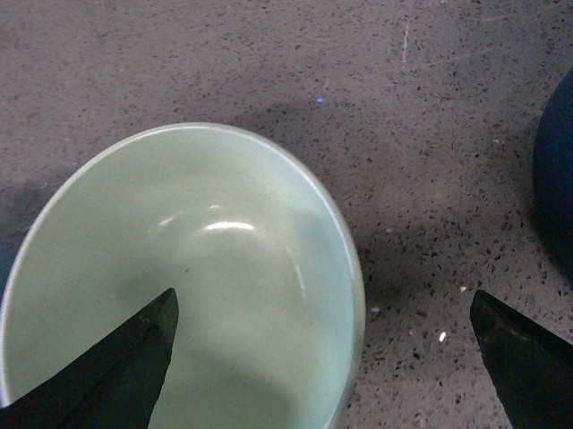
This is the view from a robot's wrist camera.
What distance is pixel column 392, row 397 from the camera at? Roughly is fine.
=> 14 cm, roughly.
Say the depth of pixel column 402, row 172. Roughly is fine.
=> Around 16 cm.
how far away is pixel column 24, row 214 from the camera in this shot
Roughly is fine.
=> Looks like 20 cm.
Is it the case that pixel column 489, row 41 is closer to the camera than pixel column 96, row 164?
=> No.
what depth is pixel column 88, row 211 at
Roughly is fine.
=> 13 cm from the camera.
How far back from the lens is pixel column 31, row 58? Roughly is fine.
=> It's 23 cm away.
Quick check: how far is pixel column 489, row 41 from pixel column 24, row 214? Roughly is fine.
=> Estimated: 26 cm.
